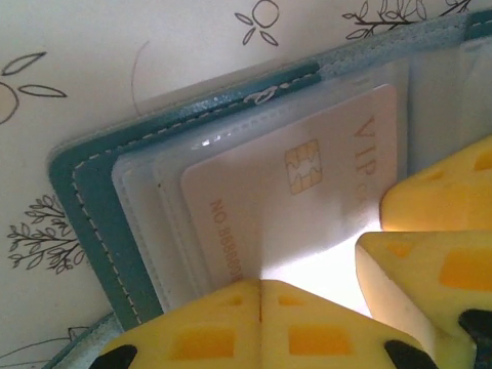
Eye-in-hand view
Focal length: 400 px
In gripper-forward terms, how far away is the wallet seen at (256, 176) from the tips? Reply in plain English.
The wallet seen at (256, 176): 0.5cm.
how far till the fingertips are even with the pale pinkish-white credit card seen at (282, 205)
Reply in plain English.
0.7cm along the approach axis.
The pale pinkish-white credit card seen at (282, 205) — how much sideways and how much up or down to line up? Reply in plain English.
Move 0.5cm to the right and 2.2cm up.
